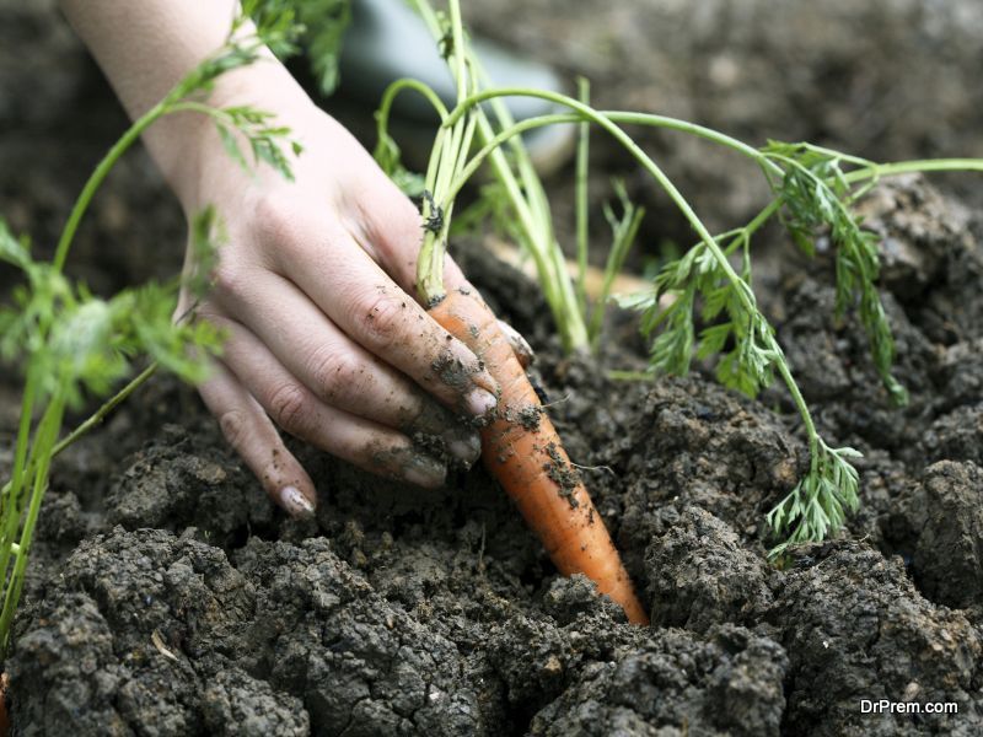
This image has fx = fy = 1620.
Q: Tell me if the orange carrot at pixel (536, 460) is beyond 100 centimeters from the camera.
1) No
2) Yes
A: 1) No
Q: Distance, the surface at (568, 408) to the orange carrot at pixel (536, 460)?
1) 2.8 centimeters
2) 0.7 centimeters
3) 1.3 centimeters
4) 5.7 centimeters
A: 4) 5.7 centimeters
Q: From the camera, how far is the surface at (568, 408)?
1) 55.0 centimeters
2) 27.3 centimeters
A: 1) 55.0 centimeters
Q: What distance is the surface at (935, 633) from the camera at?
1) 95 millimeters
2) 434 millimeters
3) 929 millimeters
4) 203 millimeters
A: 2) 434 millimeters
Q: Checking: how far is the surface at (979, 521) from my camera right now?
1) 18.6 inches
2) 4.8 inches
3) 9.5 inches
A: 1) 18.6 inches
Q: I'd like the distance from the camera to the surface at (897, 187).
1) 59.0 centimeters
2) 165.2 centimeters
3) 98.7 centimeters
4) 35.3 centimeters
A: 1) 59.0 centimeters
